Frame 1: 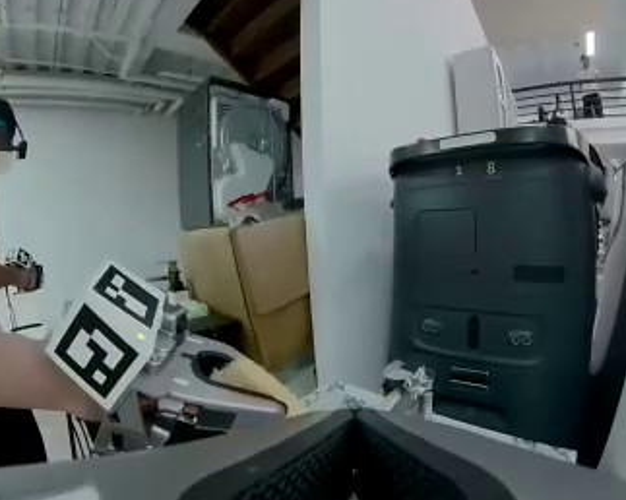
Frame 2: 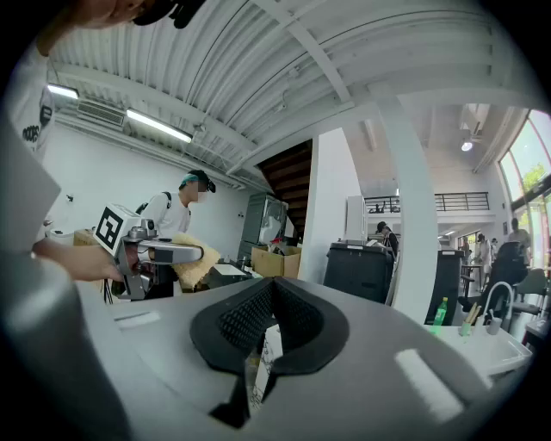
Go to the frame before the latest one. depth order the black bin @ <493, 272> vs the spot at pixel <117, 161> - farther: The spot at pixel <117, 161>.
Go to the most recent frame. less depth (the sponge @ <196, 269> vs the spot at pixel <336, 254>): The sponge @ <196, 269>.
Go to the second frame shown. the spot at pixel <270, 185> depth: 9.4 ft.
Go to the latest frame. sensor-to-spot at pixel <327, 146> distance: 5.5 ft.
